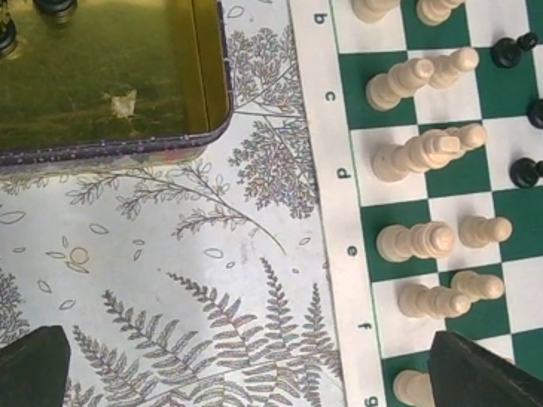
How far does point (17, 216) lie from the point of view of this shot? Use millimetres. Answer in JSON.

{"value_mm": 266}

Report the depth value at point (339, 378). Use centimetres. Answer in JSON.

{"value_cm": 29.7}

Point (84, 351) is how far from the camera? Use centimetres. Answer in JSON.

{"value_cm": 26.7}

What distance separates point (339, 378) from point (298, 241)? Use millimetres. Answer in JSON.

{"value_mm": 68}

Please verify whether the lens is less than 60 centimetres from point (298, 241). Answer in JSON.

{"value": true}

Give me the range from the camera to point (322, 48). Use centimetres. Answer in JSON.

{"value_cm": 31.1}

